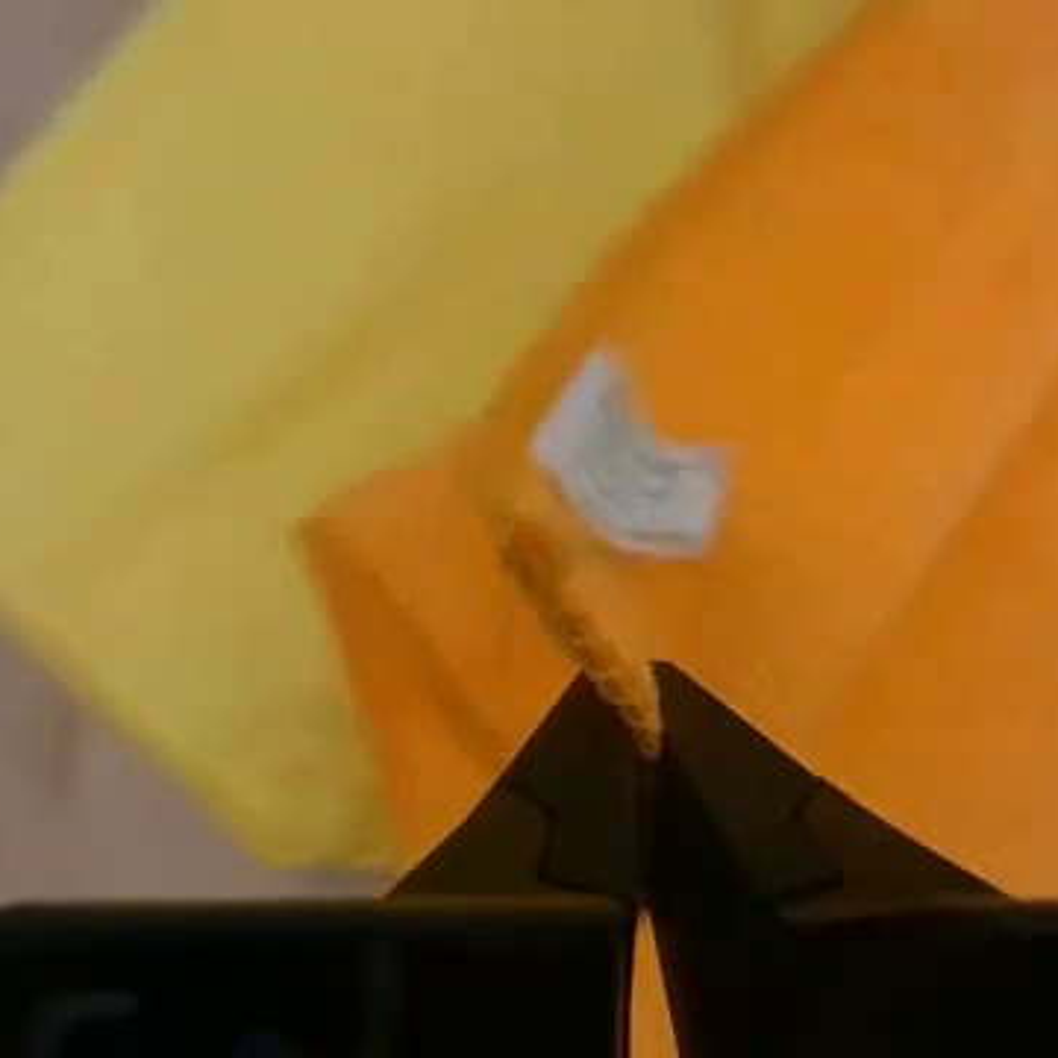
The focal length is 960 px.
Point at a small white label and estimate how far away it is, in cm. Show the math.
Location: (642, 483)
Opposite edges: (559, 404), (712, 537)
Span in pixels = sqrt((712 - 559)**2 + (537 - 404)**2) = 203 px
True span ~ 4.1 cm
Depth = focal length * true span / span in pixels = 960 * 4.1 / 203 = 19.4 cm
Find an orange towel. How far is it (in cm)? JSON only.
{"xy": [1053, 304], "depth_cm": 20.2}
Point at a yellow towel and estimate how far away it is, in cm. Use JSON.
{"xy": [251, 280], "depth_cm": 21.9}
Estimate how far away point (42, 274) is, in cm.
22.6
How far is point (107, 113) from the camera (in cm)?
23.5
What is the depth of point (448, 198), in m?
0.22
